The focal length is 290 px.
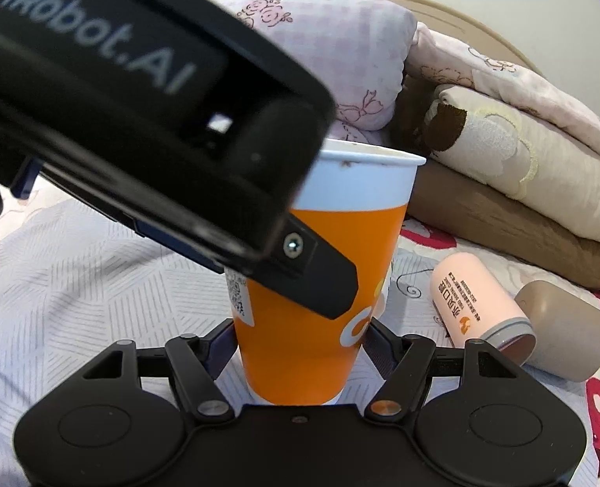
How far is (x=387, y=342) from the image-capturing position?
0.101 metres

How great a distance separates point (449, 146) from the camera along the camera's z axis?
39.1 centimetres

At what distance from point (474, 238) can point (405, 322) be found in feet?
0.979

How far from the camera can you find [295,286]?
7.6 centimetres

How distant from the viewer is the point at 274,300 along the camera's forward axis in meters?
0.097

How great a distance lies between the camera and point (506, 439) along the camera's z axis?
3.8cm

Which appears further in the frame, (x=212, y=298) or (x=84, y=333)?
(x=212, y=298)

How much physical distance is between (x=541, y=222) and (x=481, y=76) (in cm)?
26.7

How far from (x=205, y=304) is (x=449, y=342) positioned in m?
0.202

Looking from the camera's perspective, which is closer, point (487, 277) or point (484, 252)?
point (487, 277)

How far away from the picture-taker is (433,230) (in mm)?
462

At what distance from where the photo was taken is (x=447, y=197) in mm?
422

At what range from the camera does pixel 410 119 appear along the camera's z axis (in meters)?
0.528

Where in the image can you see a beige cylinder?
(564, 327)

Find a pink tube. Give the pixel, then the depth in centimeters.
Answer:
(478, 304), 18.3 centimeters

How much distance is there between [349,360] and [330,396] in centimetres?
2.2

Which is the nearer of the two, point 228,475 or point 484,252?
point 228,475

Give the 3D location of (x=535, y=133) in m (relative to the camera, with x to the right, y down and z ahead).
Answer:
(0.377, -0.184, 0.331)

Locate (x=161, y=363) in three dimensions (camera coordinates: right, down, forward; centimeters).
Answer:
(-4.6, 4.0, 8.4)
